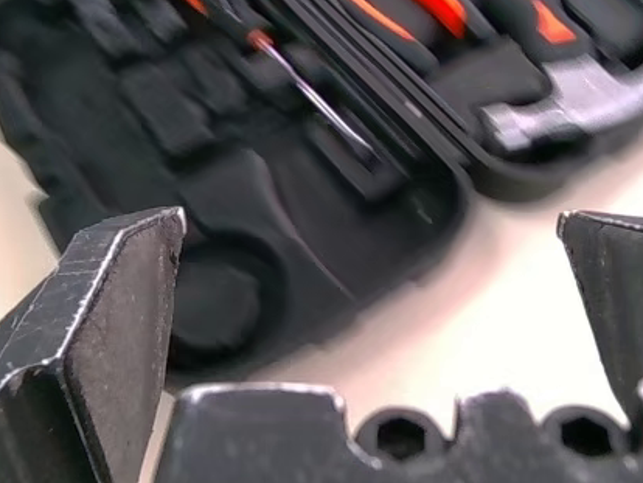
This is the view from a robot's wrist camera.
which one closer to camera, point (216, 395) or point (631, 244)?
(a) point (631, 244)
(b) point (216, 395)
(b)

Depth of point (576, 250) from the viewer?
(a) 66 millimetres
(b) 100 millimetres
(b)

hey which is further back, point (415, 104) or point (142, 320)
(a) point (415, 104)
(b) point (142, 320)
(a)

Depth of point (353, 216) from the viewer?
(a) 135 millimetres
(b) 243 millimetres
(b)

Please tell me the depth of point (401, 389) as seen from the camera.
(a) 118 millimetres
(b) 221 millimetres
(b)

